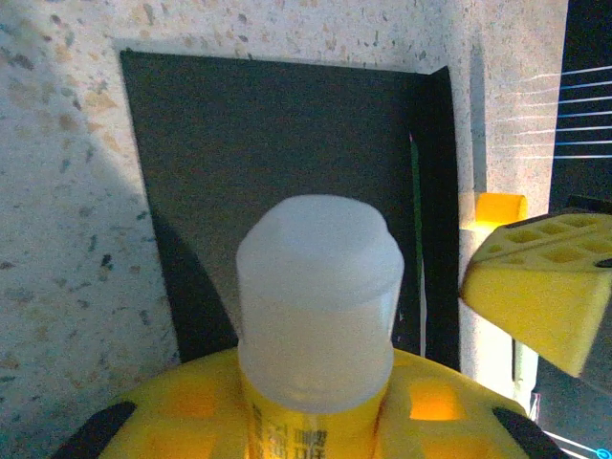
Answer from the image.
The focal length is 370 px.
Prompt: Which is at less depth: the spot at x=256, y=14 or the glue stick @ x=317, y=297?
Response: glue stick @ x=317, y=297

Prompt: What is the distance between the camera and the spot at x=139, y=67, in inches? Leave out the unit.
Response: 2.7

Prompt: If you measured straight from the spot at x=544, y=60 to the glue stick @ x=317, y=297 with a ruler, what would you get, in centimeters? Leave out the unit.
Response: 42.5

